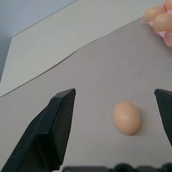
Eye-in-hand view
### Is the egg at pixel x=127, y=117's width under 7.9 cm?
yes

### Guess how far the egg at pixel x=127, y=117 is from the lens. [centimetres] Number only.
18.6

